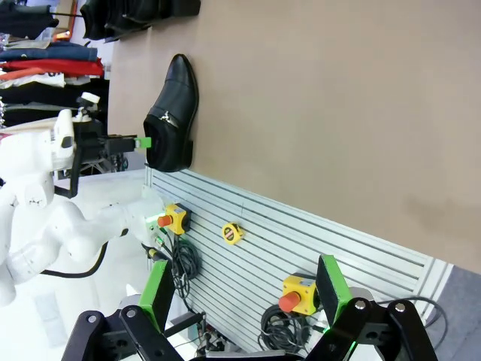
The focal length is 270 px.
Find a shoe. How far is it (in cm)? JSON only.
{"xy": [167, 123], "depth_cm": 55.6}
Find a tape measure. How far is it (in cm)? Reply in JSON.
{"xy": [233, 233], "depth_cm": 74.4}
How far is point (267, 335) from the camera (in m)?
0.68
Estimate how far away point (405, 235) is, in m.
0.34
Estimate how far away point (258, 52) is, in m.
0.46
